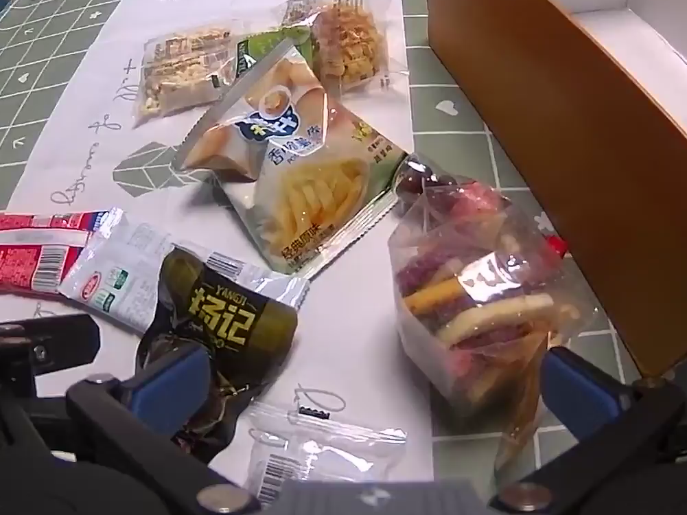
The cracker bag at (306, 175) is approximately 8 centimetres in width.
